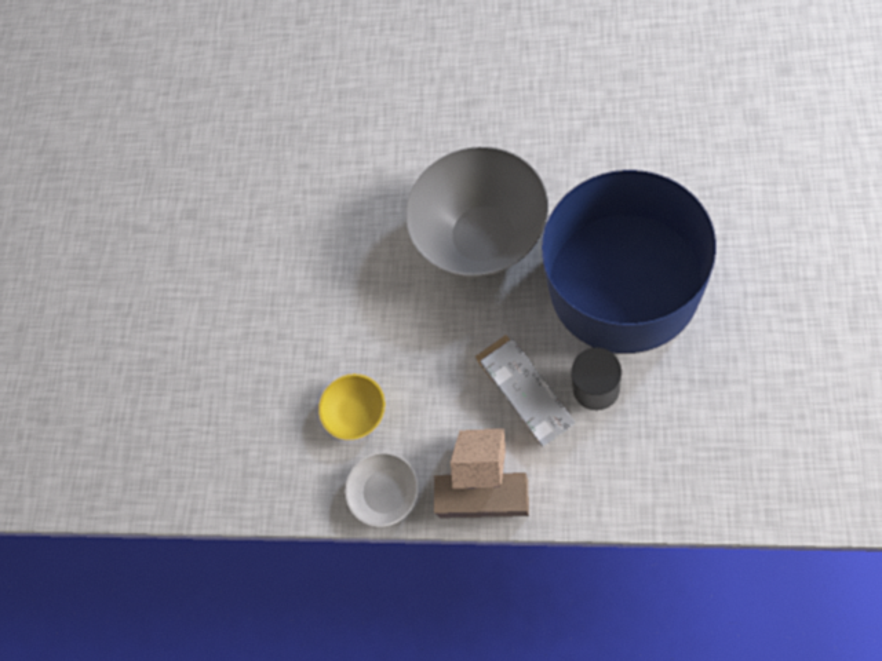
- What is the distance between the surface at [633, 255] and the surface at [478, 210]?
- 19.1 cm.
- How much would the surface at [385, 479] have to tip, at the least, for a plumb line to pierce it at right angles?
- 0°.
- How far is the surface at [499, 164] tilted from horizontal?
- 61°.
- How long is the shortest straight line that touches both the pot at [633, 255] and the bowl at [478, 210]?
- 0.8 cm.
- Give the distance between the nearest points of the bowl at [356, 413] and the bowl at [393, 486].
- 2.1 cm.
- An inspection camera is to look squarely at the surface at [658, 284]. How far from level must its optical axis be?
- 90°.
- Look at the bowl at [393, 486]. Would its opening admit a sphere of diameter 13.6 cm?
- No.
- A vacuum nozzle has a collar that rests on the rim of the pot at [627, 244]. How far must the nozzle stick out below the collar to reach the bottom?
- 9.8 cm.
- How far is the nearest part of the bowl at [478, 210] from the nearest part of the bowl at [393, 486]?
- 20.8 cm.
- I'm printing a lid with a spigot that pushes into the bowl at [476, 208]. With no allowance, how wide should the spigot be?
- 15.9 cm.
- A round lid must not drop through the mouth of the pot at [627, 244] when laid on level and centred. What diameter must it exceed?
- 17.4 cm.
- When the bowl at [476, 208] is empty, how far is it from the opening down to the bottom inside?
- 6.2 cm.
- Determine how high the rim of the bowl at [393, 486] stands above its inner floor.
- 1.6 cm.
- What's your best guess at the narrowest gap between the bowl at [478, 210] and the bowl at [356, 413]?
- 14.5 cm.
